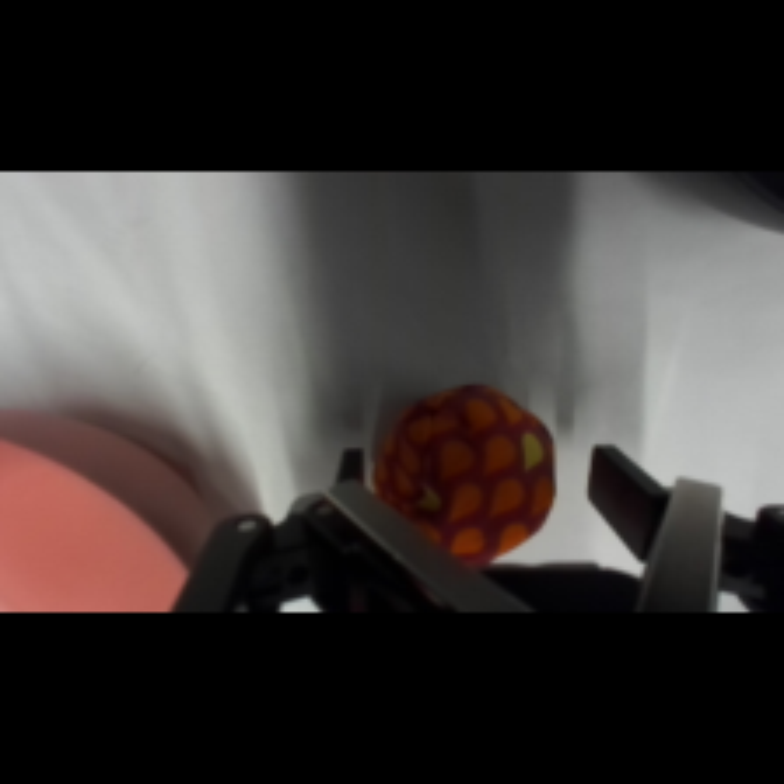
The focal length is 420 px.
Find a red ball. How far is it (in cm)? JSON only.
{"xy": [467, 474], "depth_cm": 13.4}
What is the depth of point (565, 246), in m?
0.16
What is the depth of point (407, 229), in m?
0.16
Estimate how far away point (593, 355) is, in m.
0.17
